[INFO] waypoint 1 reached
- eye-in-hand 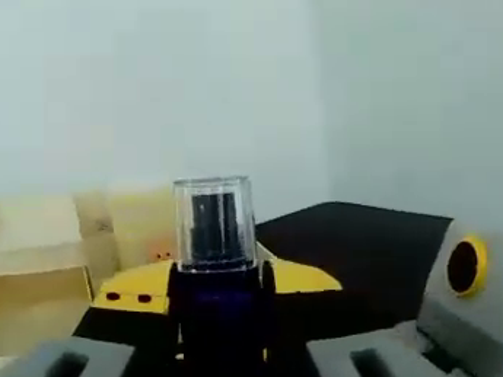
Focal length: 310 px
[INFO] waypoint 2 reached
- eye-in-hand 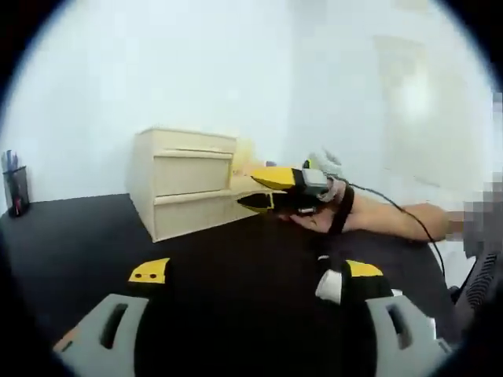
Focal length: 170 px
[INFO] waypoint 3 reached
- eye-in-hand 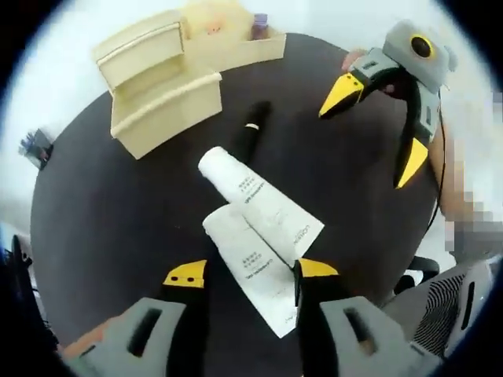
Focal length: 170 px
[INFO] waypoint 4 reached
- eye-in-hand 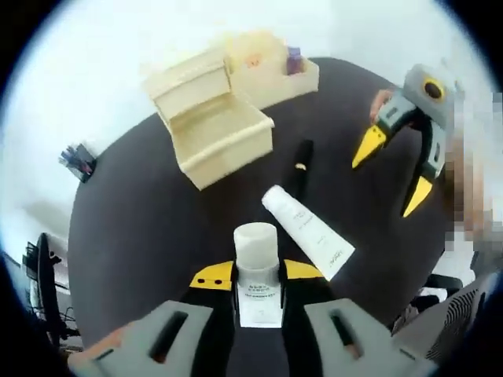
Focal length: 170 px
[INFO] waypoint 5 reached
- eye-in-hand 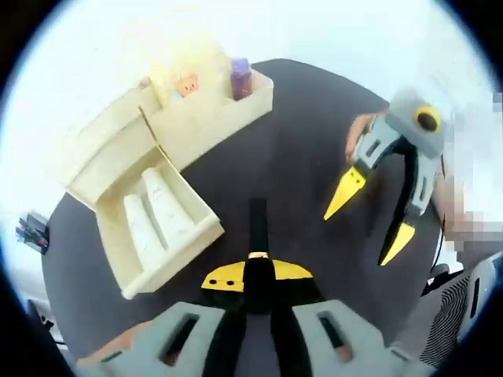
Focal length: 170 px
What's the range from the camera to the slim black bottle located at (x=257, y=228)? 12.9cm.
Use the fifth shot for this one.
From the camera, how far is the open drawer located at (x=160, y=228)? 17.3cm.
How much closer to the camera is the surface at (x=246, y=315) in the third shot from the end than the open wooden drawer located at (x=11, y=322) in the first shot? 10.5cm.
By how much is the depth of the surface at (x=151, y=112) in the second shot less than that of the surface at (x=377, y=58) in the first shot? 24.7cm.
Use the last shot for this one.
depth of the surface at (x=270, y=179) 22.0cm.
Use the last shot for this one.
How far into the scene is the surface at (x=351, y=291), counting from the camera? 13.9cm.
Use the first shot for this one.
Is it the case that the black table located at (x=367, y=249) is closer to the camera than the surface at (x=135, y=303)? No.
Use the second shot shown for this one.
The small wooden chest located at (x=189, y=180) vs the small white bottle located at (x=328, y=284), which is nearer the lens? The small white bottle.
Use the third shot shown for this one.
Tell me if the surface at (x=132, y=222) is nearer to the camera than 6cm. No.
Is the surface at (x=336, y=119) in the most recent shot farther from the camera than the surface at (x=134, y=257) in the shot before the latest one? Yes.
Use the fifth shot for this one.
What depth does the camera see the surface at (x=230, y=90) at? 27.0cm.
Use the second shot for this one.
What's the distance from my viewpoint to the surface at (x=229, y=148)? 25.4cm.
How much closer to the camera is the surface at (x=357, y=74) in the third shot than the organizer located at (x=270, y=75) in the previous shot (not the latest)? 21.8cm.
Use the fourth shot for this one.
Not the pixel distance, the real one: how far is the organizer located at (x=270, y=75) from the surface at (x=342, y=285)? 41.5cm.
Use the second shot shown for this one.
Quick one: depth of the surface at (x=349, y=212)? 23.0cm.
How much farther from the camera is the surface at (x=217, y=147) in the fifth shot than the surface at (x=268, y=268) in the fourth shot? 15.8cm.
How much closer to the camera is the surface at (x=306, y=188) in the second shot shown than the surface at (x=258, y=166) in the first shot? 47.7cm.
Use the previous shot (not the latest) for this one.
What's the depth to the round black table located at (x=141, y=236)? 20.0cm.
